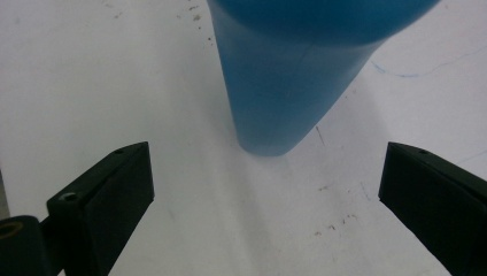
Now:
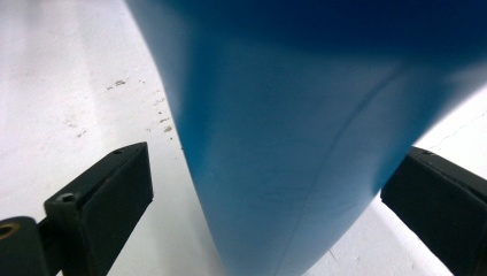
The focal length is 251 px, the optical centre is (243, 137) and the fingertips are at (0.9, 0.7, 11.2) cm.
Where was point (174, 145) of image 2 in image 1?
[201, 34]
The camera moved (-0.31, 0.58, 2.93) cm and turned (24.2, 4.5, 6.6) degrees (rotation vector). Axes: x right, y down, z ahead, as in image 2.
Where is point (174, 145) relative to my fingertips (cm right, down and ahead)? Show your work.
Same point in image 1: (201, 34)
Lens distortion: small
Corrected for the turn = (201, 34) rotated by (-24.2, -4.5, -6.6) degrees = (179, 151)
Shift in y = 151 - 145 = 6 px, too small to triangulate
Estimated depth ≈ 19.0 cm
Right of the camera = (x - centre x) * depth / focal length = (174 - 243) * 19.0 / 251 = -5.2 cm
Down from the camera = (y - centre y) * depth / focal length = (145 - 137) * 19.0 / 251 = 0.6 cm
Offset = (right, down, depth) - fingertips = (-5.2, 0.6, 19.0) - (0.9, 0.7, 11.2) = (-6.1, -0.1, 7.8) cm
Between the fingers? no
